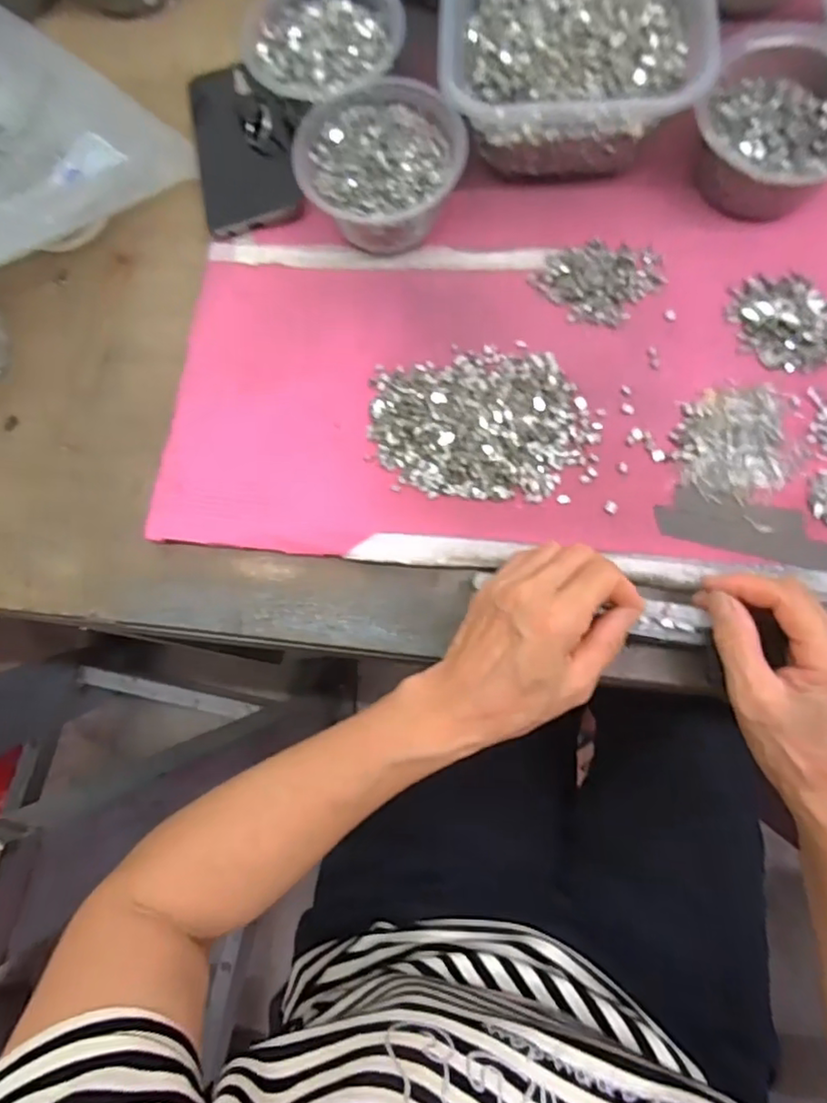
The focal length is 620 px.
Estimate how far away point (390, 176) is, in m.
0.412
